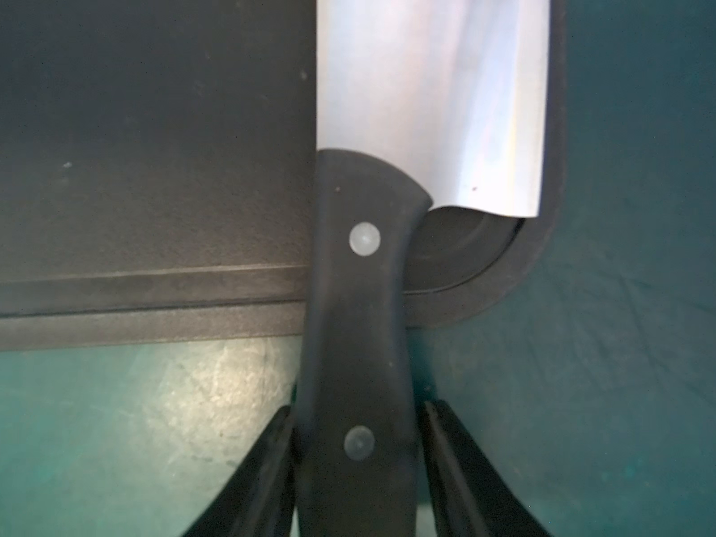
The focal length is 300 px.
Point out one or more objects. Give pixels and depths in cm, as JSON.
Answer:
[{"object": "knife", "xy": [433, 92], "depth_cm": 8.8}]

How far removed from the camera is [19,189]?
0.091 meters

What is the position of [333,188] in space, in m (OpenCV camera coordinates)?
(-0.007, -0.021, 0.084)

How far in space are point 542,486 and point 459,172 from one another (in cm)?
10.0

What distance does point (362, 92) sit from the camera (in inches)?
3.47

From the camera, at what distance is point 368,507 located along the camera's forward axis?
0.081 meters

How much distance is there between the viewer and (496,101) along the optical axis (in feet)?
0.297

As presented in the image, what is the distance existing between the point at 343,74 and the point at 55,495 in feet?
0.511

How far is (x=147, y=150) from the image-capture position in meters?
0.091

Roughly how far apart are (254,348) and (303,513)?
4.4cm

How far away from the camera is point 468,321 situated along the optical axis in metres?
0.098

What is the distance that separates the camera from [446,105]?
0.089 metres

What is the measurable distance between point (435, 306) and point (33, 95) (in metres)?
0.138

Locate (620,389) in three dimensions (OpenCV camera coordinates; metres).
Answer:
(0.086, 0.037, 0.101)

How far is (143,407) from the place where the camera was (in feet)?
0.319
